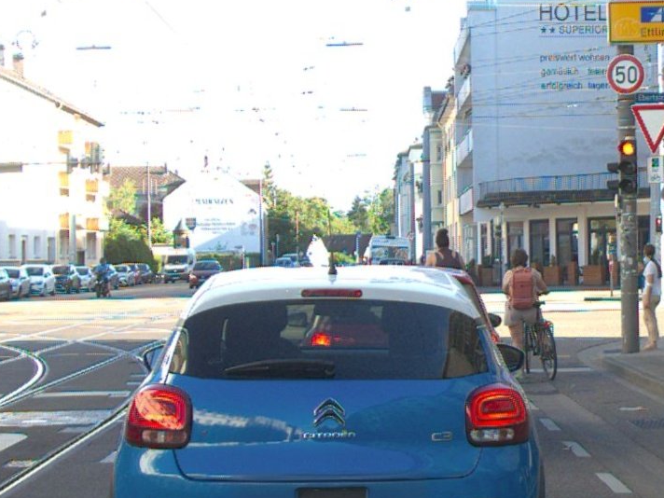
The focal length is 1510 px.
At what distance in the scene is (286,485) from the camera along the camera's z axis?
18.2 ft

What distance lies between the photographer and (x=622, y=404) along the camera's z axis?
16051 millimetres

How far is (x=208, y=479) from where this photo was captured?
558cm

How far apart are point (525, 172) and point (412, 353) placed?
68536mm

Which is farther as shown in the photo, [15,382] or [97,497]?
[15,382]

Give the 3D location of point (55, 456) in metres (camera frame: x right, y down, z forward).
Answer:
(-2.17, 1.57, 12.23)

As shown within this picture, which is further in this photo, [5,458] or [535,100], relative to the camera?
[535,100]

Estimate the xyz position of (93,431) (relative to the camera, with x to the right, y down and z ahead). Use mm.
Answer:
(-2143, 1576, 13975)

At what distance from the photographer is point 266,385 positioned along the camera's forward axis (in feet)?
18.7

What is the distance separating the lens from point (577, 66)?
73.5m

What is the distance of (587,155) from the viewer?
2892 inches

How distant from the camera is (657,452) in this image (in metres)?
12.1

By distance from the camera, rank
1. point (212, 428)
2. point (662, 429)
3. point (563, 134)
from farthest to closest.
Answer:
1. point (563, 134)
2. point (662, 429)
3. point (212, 428)

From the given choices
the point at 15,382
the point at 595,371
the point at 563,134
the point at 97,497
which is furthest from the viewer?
the point at 563,134

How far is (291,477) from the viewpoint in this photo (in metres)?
5.57

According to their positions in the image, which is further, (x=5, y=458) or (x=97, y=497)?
(x=5, y=458)

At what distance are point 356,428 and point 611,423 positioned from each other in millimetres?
9343

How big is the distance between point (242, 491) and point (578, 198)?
202 feet

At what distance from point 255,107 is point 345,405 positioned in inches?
1398

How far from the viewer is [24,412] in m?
15.6

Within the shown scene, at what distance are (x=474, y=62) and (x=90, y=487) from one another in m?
64.7

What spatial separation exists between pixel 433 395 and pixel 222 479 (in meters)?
0.83

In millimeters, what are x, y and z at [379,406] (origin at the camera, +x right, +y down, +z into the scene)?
(179, 561, 5648)
